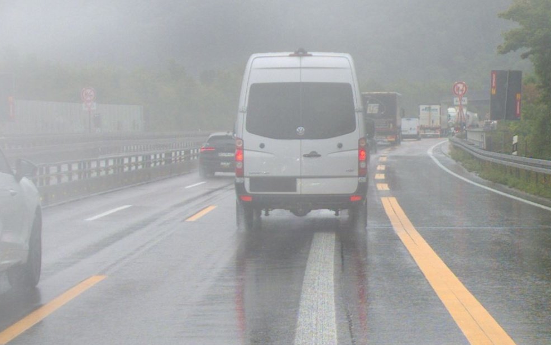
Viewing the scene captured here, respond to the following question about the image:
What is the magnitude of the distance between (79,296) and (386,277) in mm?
10835

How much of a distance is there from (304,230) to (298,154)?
108cm

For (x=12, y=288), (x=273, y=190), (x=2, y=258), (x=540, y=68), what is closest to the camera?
(x=12, y=288)

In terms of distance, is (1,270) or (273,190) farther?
(273,190)

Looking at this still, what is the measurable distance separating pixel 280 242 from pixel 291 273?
453 mm

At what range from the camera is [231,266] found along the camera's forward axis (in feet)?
90.1

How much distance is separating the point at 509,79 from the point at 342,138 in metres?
49.8

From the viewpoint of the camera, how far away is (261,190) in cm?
2735

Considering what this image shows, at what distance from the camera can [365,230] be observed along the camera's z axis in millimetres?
27177

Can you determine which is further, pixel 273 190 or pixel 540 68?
pixel 540 68

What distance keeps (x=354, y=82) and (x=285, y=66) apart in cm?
101

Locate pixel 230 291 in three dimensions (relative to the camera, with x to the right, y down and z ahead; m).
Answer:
(-0.63, 1.69, 27.31)

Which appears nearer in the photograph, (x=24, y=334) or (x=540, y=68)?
(x=24, y=334)

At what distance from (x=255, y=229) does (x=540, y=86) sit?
1970 inches

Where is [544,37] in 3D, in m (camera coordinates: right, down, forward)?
(10.74, -5.35, 76.32)

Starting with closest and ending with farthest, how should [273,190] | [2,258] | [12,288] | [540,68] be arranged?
1. [12,288]
2. [2,258]
3. [273,190]
4. [540,68]

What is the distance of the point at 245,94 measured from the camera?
89.7 feet

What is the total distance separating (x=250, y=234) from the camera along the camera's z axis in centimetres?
2730

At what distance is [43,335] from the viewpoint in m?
14.1

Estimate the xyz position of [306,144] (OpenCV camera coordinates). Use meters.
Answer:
(0.44, -0.40, 27.34)

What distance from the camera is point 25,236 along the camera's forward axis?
14.1 meters

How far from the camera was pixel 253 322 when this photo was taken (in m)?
27.3

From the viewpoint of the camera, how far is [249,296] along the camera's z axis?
27.5 m
